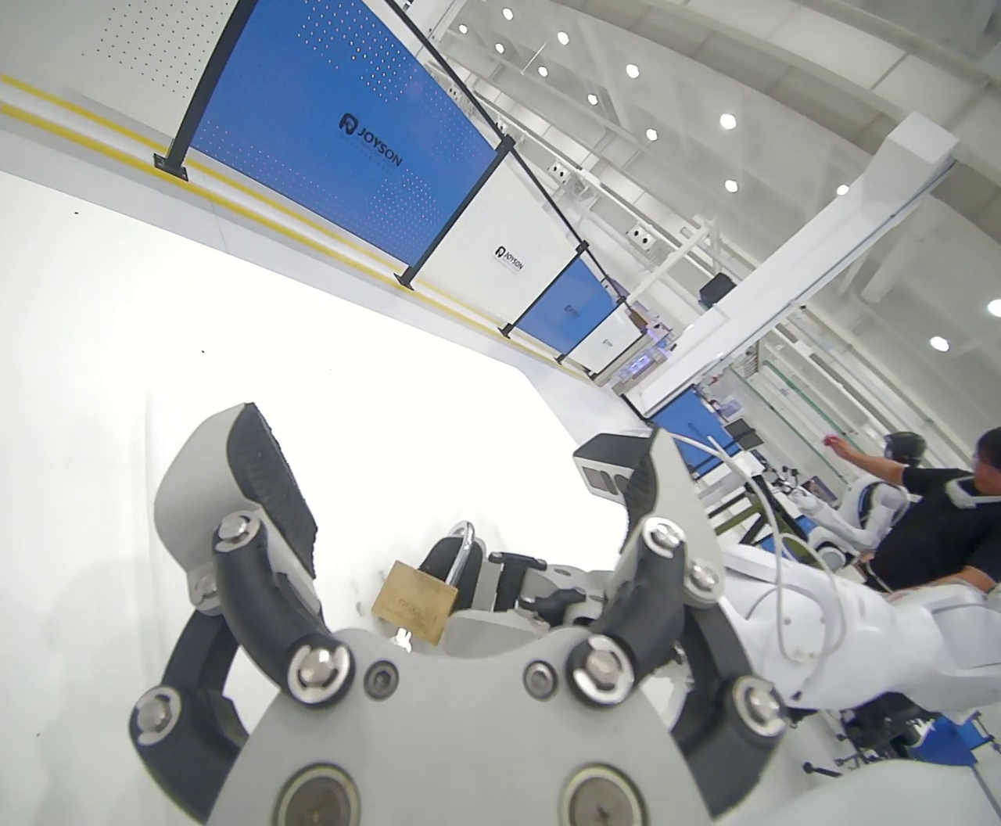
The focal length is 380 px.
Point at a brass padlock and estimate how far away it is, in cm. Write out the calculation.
Location: (411, 601)
Opposite edges: (382, 586), (447, 617)
Apparent size = sqrt((447 - 382)^2 + (617 - 586)^2) = 72 px
True size: about 4.2 cm
Depth = focal length * true size / apparent size = 380 * 4.2 / 72 = 22.2 cm
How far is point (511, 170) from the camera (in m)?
2.429
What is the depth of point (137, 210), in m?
1.209
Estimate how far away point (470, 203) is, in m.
2.490
